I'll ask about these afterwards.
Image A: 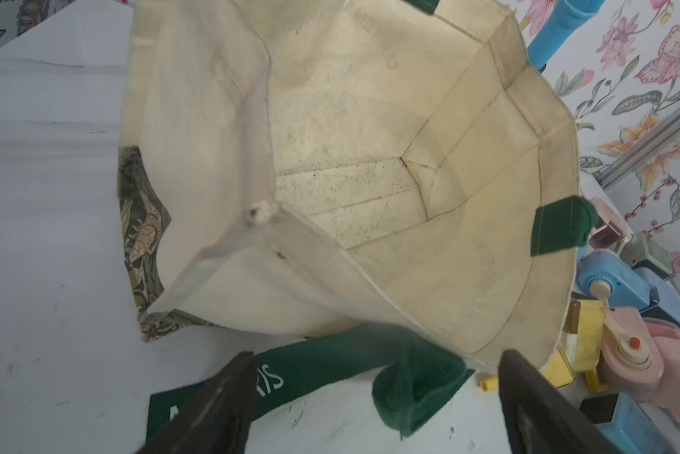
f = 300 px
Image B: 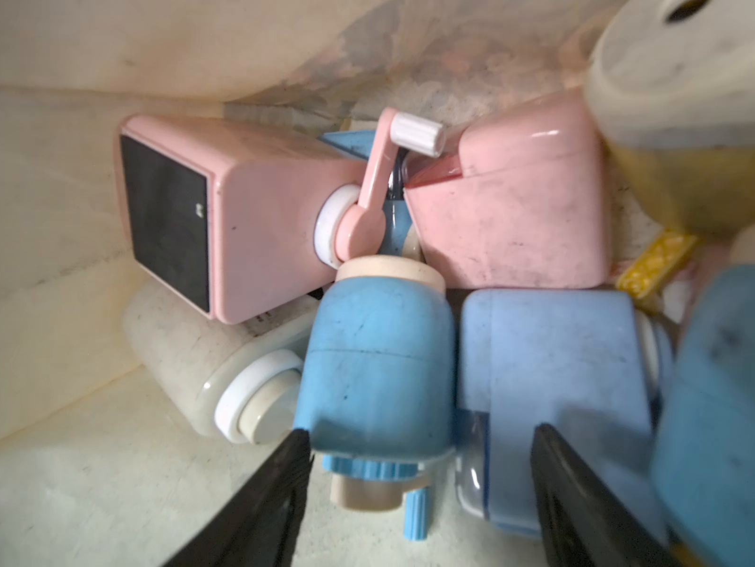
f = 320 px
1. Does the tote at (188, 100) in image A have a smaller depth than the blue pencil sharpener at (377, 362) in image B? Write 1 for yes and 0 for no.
0
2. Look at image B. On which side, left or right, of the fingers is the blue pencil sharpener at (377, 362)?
Left
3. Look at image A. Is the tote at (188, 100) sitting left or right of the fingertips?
Left
